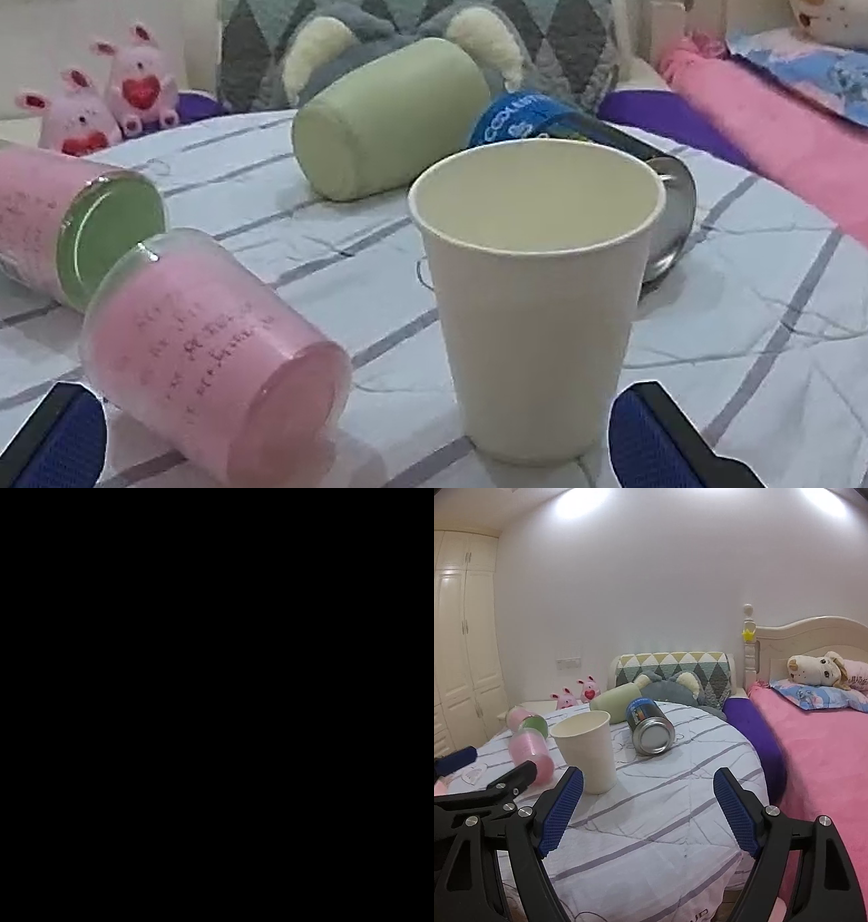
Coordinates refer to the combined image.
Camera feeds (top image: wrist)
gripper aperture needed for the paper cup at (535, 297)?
~5.9 cm
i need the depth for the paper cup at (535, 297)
~16.8 cm
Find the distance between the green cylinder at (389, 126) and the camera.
~37.5 cm
